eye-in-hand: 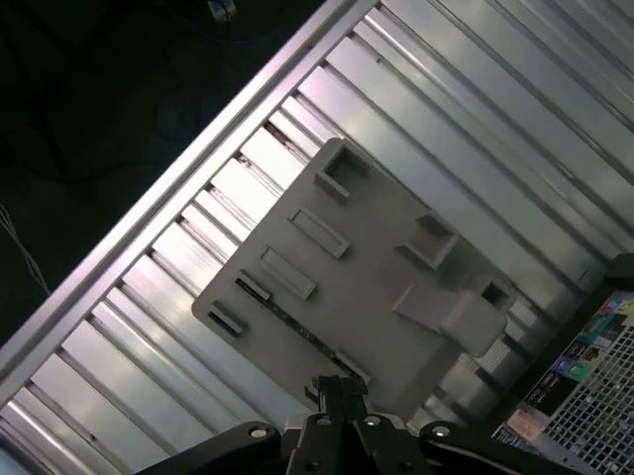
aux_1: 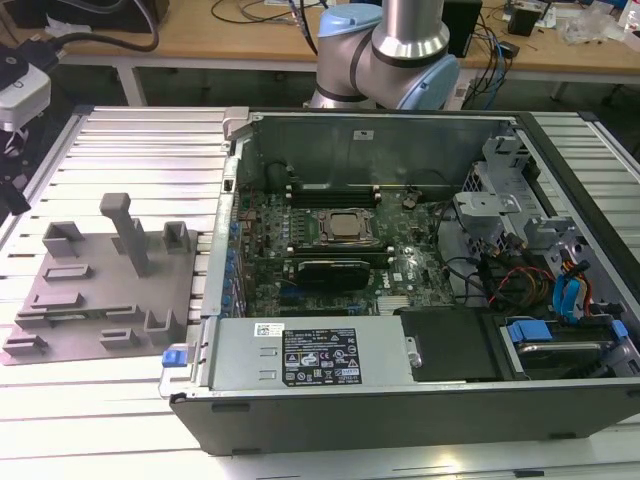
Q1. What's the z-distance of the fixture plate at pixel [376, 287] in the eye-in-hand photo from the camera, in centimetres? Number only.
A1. 35.3

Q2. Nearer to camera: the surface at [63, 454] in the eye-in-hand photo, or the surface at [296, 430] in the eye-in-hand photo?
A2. surface at [296, 430] in the eye-in-hand photo

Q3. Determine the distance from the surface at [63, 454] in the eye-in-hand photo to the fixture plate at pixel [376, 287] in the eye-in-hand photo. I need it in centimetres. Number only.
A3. 31.7

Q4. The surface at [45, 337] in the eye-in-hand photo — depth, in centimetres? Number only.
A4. 34.8

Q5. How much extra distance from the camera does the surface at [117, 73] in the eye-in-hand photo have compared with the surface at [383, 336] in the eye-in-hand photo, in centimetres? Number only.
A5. 80.7

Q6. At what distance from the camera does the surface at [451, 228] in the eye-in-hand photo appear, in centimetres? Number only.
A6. 32.0

